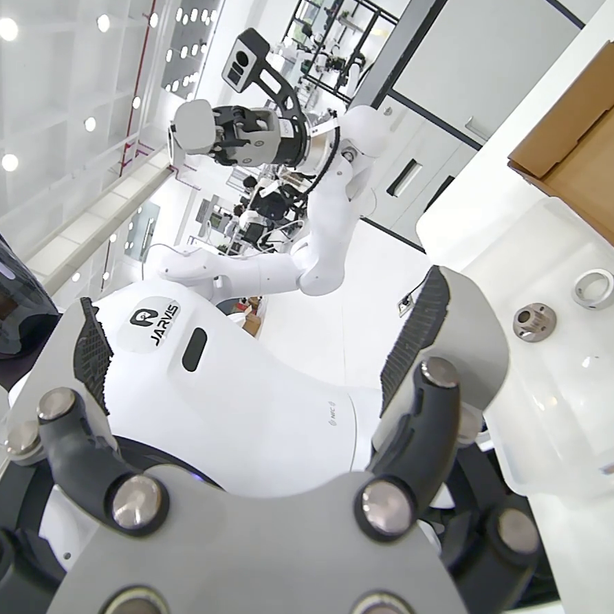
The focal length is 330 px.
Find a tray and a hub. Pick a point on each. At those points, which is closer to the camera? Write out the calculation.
Tray: at (565, 423), depth ≈ 35.0 cm
Hub: at (534, 324), depth ≈ 42.1 cm
Compare the depths: 35.0 < 42.1
Closer to the camera: tray
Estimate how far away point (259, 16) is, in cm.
461.5
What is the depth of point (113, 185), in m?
5.676
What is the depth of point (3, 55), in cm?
334.8
